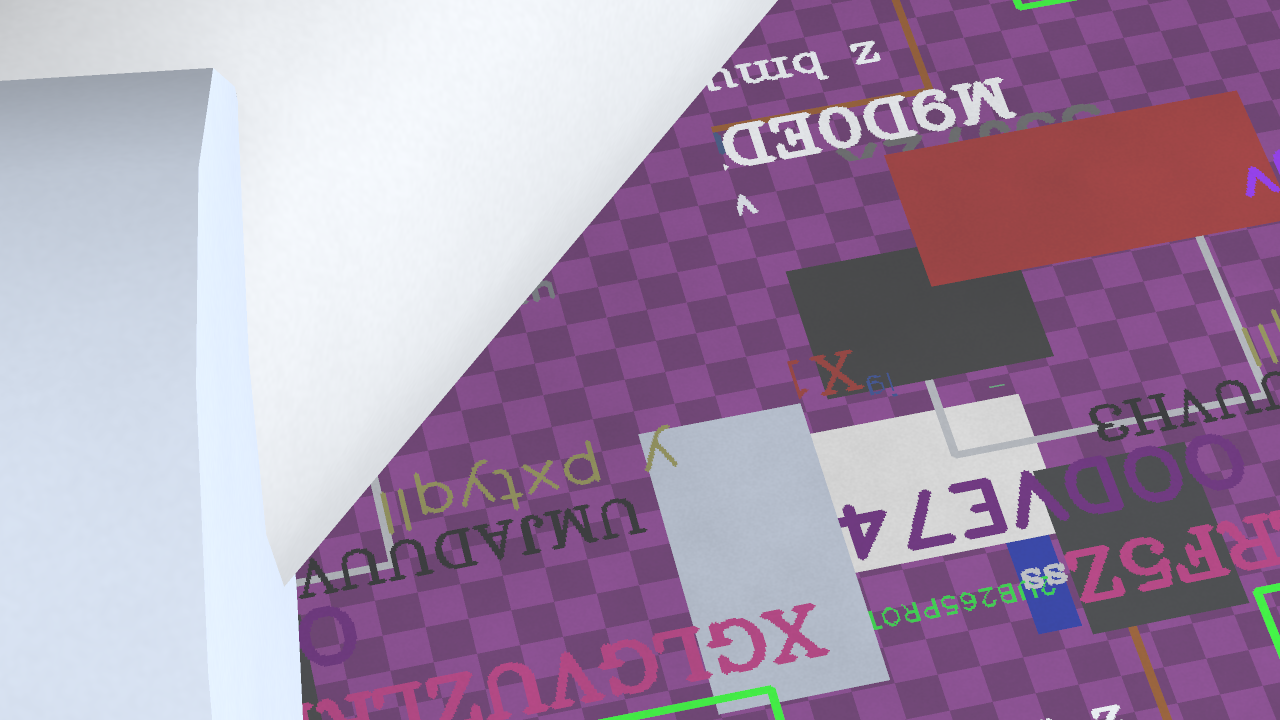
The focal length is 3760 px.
Prompt: which of the point at (282, 568) and the point at (841, 524) does the camera see from farther away
Response: the point at (841, 524)

Prompt: What's the camera depth reading for the point at (47, 613), in cm?
Response: around 24.9 cm

Prompt: Tell me the distance between the camera and the point at (294, 690). (in cm)
Response: around 32.5 cm

Prompt: What's the z-distance of the point at (449, 354) from the camera, in cm?
Response: around 33.3 cm

Prompt: how far is it the point at (47, 613) to the point at (282, 568)
(in cm)
Response: around 6.8 cm

Prompt: I need the actual distance from the point at (294, 690) to the point at (449, 354), not the on-screen one. (in cm)
Response: around 3.3 cm

Prompt: Give me the depth of the point at (500, 17). (in cm)
Response: around 32.9 cm

Prompt: what depth is the point at (261, 108) at
(in cm)
Response: around 30.5 cm

